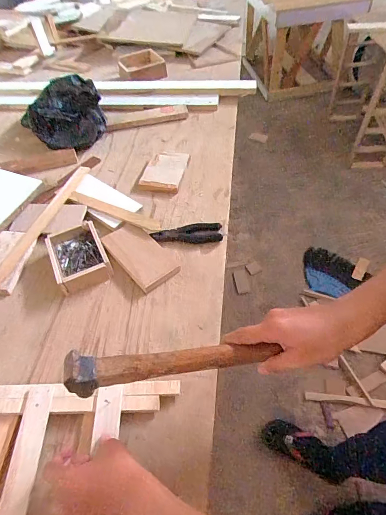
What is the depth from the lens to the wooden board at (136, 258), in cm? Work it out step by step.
Edge pixels: (118, 228), (165, 281)
Actual size across the line of sight ≈ 13.8 cm
Size in pixels = √((165 − 118)² + (281 − 228)²) = 71 px
Focal length ≈ 330 px
Distance from the camera = focal length × actual size / size in pixels = 330 × 13.8 / 71 = 64.1 cm
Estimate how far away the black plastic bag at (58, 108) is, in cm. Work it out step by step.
Edge pixels: (20, 120), (106, 119)
Actual size across the line of sight ≈ 23.9 cm
Size in pixels = √((106 − 20)² + (120 − 119)²) = 86 px
Distance from the camera = focal length × actual size / size in pixels = 330 × 23.9 / 86 = 91.7 cm
